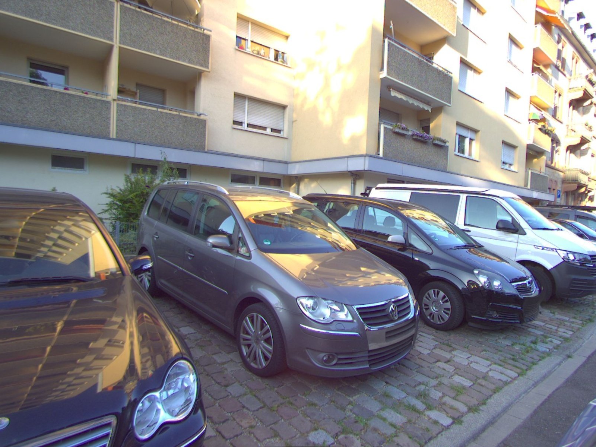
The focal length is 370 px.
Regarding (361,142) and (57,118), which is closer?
(57,118)

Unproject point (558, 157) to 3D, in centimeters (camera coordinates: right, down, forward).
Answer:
(1907, -465, 2662)

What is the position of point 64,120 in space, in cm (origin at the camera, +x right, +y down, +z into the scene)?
(-634, -268, 1016)

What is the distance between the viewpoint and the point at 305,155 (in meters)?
14.5

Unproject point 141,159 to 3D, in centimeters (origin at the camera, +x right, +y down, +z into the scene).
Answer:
(-498, -196, 1187)

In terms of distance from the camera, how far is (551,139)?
23.3m

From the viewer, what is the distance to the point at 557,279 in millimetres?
6303

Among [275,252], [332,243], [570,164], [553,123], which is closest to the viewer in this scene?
[275,252]

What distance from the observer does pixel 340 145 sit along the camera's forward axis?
513 inches

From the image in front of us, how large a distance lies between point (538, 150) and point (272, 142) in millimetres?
19066

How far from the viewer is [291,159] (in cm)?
1514

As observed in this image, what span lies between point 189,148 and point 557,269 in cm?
1024

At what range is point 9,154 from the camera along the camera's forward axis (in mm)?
9942

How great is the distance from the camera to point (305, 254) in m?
3.49

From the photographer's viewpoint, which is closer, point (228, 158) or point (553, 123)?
point (228, 158)

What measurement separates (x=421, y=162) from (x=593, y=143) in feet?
84.4

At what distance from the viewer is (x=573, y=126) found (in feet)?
92.4

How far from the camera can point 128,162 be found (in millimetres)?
11632

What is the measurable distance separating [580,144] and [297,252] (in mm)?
34299

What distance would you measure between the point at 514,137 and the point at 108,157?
787 inches

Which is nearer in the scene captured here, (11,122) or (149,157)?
(11,122)

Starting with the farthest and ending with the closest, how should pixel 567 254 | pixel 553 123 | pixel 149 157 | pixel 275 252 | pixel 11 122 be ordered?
pixel 553 123, pixel 149 157, pixel 11 122, pixel 567 254, pixel 275 252

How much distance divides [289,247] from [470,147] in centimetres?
1687
